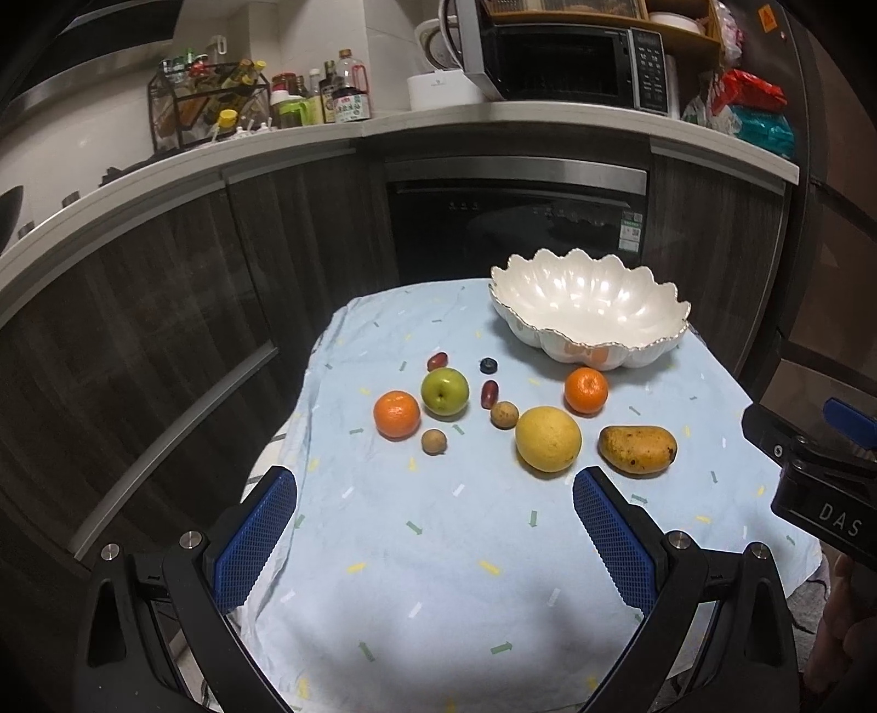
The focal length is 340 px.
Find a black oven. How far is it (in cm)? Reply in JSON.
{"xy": [461, 214], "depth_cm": 69.3}
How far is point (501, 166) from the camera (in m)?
0.583
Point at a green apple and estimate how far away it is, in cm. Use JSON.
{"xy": [443, 389], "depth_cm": 32.1}
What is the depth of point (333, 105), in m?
0.637
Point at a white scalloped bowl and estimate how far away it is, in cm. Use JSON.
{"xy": [604, 315], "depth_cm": 46.3}
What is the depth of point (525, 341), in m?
0.388
